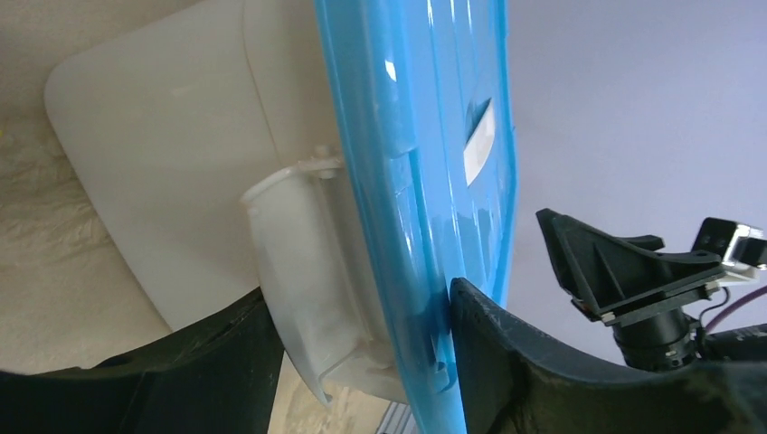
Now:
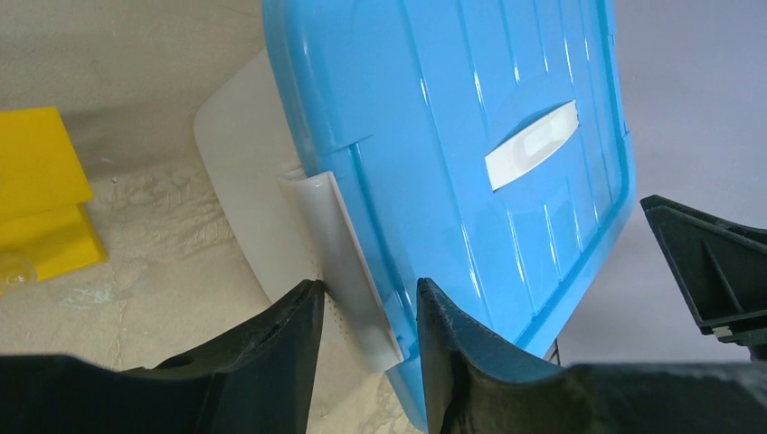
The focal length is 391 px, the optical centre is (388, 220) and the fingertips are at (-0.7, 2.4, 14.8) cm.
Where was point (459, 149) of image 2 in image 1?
[451, 145]
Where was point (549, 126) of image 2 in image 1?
[485, 122]
